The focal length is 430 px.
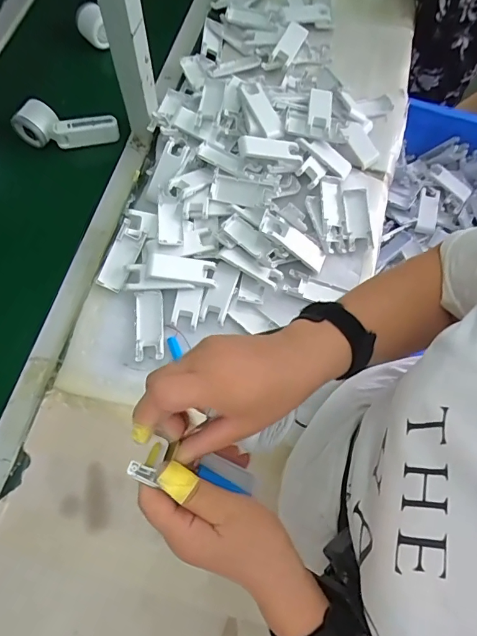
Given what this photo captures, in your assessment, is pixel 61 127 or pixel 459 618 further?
pixel 61 127

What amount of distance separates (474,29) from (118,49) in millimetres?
748

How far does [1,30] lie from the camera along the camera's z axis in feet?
2.531

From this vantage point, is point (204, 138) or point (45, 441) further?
point (204, 138)

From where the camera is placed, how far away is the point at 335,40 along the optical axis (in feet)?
2.594

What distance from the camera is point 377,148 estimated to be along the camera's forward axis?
0.747 m

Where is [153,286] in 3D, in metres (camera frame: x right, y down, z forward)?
(-0.124, -0.047, 0.622)

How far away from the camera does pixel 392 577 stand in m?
0.222

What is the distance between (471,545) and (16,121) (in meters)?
0.767

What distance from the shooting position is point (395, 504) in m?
0.241

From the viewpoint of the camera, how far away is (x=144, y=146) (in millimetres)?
712

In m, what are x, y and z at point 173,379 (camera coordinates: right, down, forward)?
(-0.041, 0.039, 0.270)

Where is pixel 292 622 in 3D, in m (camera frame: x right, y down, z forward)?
(0.035, 0.197, 0.275)

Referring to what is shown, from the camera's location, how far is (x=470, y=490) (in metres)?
0.215

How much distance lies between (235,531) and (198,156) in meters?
0.561

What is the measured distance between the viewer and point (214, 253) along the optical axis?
648mm

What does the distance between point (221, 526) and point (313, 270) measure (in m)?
0.457

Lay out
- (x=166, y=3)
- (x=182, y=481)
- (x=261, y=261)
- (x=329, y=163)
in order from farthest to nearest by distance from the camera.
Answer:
(x=166, y=3) → (x=329, y=163) → (x=261, y=261) → (x=182, y=481)

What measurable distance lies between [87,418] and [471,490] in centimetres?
49.2

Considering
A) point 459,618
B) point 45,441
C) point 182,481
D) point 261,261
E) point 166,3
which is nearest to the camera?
point 459,618

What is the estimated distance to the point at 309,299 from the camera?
656 mm

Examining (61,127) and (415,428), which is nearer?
(415,428)

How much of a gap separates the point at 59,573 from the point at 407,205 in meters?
0.884
